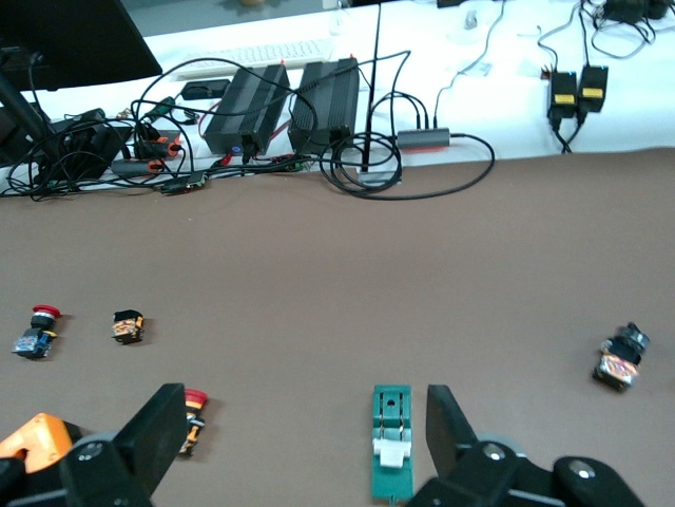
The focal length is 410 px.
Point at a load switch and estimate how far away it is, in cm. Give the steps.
Pixel: (396, 439)
Edges: (371, 444), (411, 444)
Apparent size = 411 − 371 = 40 px
Actual size ≈ 4.2 cm
Depth = focal length × actual size ÷ apparent size = 410 × 4.2 ÷ 40 = 43.0 cm
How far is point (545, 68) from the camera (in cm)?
85.1
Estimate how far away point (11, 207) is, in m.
0.875
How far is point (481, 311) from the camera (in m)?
0.549
